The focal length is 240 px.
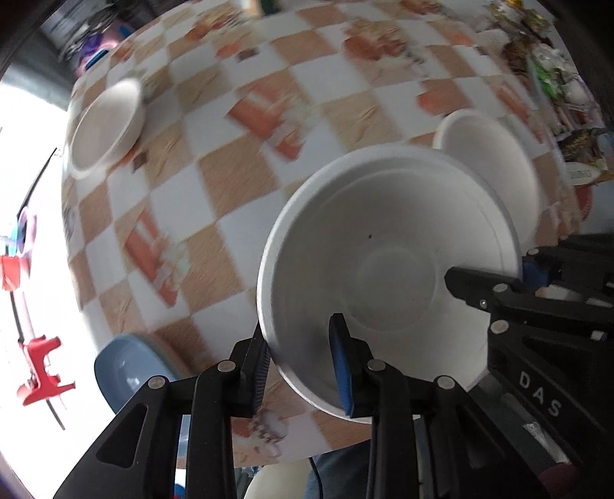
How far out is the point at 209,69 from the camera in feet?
0.65

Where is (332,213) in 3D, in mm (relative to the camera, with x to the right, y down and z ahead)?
(14, -22, 107)

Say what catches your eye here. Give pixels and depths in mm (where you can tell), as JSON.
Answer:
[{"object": "chequered table", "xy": [230, 173], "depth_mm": 197}, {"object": "white foam bowl", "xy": [384, 246], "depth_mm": 127}, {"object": "red stool", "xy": [38, 369]}]

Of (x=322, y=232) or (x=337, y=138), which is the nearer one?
(x=322, y=232)

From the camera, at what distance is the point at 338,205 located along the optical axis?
10.6 centimetres

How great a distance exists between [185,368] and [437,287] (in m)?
0.22

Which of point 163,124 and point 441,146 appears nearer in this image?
point 441,146

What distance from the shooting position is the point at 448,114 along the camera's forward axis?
7.16 inches

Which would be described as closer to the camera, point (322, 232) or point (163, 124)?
point (322, 232)

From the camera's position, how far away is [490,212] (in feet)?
0.27

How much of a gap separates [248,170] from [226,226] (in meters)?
0.05

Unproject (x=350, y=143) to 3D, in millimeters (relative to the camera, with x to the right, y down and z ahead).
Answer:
(44, -106, 190)

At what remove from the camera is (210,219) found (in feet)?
0.65

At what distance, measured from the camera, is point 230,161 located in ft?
0.65

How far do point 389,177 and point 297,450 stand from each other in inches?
10.57

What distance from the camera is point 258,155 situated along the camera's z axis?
0.640 ft

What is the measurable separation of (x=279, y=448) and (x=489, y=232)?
272 millimetres

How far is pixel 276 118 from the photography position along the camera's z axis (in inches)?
7.62
